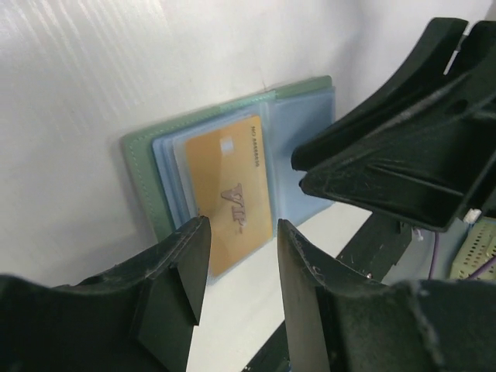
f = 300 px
Prompt: How long is a straight line from the fingertips to the gold credit card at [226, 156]?
Response: 4.0 cm

